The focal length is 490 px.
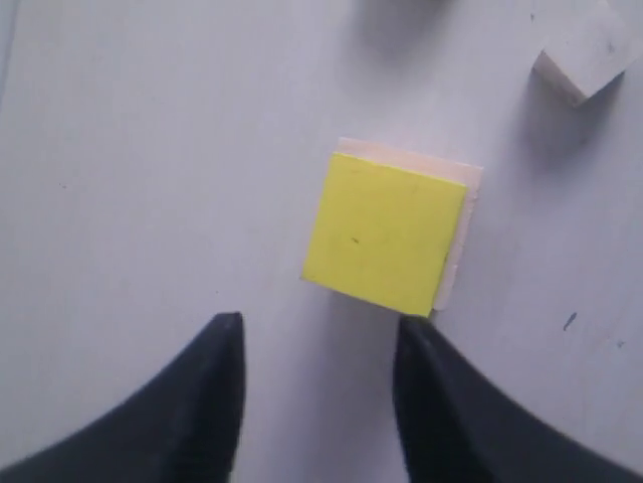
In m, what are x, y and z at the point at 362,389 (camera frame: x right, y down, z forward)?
(0.031, 0.122, 0.356)

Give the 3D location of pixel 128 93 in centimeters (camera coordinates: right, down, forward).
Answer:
(-15.1, -10.0, 39.5)

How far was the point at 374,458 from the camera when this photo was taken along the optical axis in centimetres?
35.5

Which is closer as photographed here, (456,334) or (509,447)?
(509,447)

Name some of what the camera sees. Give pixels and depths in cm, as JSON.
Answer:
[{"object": "yellow cube", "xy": [386, 231], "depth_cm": 21.0}]

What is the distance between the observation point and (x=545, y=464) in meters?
0.06

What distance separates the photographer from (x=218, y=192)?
379 mm

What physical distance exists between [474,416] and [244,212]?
311 millimetres

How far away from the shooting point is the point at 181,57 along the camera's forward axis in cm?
38.2

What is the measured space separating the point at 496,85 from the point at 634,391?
212mm

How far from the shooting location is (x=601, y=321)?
1.038 feet

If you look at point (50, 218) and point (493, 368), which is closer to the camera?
point (493, 368)

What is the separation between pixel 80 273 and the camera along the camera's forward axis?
412 mm

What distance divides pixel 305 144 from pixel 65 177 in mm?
207

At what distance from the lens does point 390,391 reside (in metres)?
0.35

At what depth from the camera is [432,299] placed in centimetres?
20.7

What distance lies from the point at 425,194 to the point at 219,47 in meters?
0.24

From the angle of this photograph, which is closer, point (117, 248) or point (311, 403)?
point (311, 403)
